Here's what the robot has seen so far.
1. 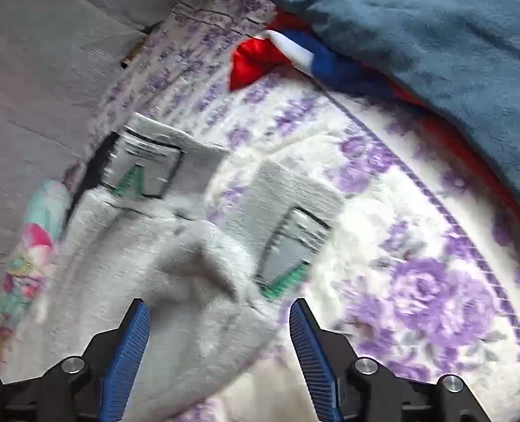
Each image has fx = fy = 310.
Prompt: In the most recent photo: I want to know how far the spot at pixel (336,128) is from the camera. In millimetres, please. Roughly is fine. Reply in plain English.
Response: Roughly 200 millimeters.

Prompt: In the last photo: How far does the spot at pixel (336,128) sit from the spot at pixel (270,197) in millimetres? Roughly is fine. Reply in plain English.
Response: I'd say 71 millimeters.

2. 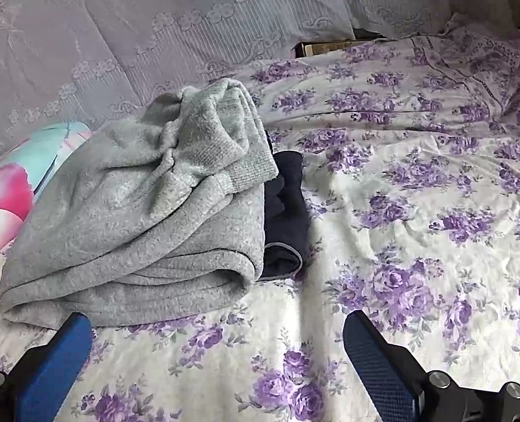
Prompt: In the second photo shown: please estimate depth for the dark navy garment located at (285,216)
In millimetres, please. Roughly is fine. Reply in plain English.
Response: Approximately 250 millimeters.

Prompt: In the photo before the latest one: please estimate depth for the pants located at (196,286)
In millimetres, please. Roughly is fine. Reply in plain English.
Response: About 190 millimeters.

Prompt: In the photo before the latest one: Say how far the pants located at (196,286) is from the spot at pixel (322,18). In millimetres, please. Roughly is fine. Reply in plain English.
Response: Around 233 millimeters, point to point.

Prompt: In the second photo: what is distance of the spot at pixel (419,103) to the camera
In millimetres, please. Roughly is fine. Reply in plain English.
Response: It's 387 millimeters away.

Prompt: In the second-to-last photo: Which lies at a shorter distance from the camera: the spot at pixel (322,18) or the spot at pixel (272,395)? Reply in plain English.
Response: The closer one is the spot at pixel (272,395).

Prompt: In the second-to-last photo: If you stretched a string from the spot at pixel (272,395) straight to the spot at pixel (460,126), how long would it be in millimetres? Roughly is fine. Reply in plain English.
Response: About 157 millimeters apart.

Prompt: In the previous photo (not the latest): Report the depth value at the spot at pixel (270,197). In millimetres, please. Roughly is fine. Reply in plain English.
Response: Its depth is about 173 millimeters.

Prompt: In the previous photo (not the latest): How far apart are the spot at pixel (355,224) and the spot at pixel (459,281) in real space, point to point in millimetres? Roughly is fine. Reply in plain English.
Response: Just about 62 millimeters.

